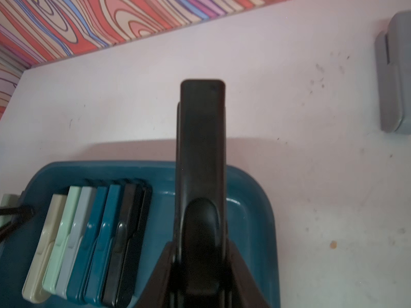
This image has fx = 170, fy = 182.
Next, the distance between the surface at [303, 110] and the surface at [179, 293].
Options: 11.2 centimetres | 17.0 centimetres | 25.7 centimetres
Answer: 25.7 centimetres
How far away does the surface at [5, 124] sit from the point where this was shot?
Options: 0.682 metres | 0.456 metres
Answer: 0.456 metres
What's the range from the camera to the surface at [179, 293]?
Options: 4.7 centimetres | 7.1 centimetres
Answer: 7.1 centimetres
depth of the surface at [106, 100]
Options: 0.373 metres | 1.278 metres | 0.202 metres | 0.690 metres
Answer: 0.373 metres
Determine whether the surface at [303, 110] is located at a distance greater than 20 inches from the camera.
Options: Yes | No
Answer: No
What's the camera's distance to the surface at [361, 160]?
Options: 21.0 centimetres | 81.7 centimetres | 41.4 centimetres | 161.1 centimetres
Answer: 21.0 centimetres
